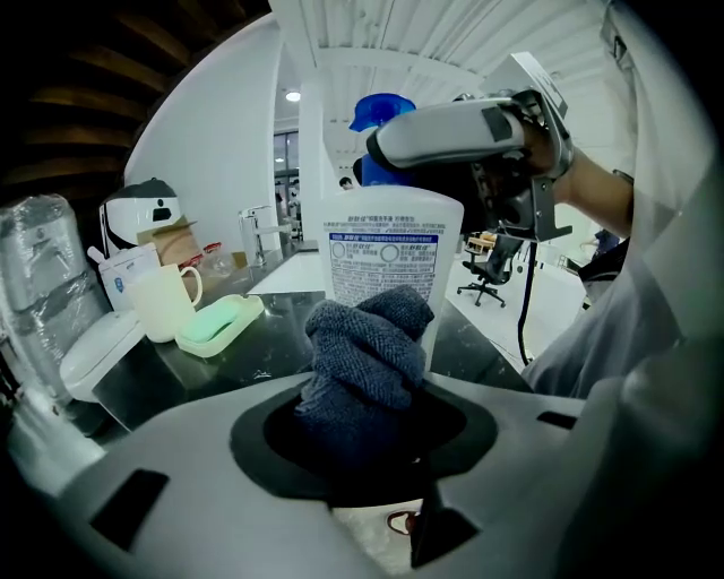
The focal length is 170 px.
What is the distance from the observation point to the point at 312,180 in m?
1.668

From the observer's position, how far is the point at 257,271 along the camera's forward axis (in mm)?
432

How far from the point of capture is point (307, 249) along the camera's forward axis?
2.328 ft

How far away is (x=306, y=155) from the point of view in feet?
5.033

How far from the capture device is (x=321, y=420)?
0.198 ft

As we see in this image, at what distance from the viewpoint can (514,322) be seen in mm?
1505

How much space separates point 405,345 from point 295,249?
741 mm

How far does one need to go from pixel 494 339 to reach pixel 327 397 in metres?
1.834

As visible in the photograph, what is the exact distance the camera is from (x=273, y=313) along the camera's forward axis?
0.234 m

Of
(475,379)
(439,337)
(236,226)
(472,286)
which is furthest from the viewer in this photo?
(472,286)

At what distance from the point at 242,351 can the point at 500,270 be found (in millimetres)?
2389

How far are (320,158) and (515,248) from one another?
8.317 ft

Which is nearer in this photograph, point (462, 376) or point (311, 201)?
point (462, 376)

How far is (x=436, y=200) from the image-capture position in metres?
0.075

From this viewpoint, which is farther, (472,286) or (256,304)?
(472,286)

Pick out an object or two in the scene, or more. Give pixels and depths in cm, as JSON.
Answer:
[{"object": "bunched-up dark grey-blue knitted cloth", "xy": [369, 345], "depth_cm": 7.3}]

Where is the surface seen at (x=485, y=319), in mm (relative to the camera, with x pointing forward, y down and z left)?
(1612, 355, -1368)

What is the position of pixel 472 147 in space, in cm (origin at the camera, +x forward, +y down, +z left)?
(6.2, -7.0, -5.5)
